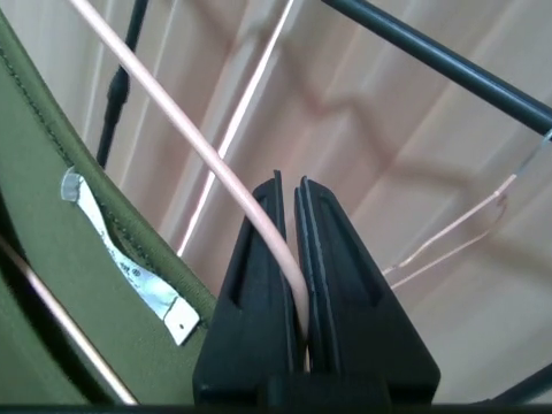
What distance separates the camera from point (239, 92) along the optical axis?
2.188 feet

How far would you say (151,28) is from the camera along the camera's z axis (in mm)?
717

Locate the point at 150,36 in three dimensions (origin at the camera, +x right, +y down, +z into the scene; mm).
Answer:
(-250, -339, 727)

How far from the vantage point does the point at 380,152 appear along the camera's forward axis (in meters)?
0.58

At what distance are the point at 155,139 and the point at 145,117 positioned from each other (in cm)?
5.3

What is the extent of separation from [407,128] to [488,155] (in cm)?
11.6

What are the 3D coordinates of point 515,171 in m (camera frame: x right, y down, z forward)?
(0.329, -0.048, 0.518)

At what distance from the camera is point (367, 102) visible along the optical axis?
56.7 centimetres

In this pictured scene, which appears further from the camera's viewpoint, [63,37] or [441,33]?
[63,37]

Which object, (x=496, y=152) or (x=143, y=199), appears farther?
(x=143, y=199)

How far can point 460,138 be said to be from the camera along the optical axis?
0.53 meters

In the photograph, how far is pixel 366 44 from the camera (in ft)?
1.76

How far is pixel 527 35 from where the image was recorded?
1.483 ft

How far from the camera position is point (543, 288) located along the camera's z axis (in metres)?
0.56

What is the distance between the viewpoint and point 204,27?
24.67 inches

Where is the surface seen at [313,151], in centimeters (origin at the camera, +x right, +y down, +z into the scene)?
(6.4, -9.6, 64.8)

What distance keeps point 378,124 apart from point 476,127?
13.1 centimetres

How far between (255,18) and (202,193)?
1.168 feet

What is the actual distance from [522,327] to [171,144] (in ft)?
2.33

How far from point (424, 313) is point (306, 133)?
378 mm

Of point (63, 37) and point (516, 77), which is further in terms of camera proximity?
point (63, 37)
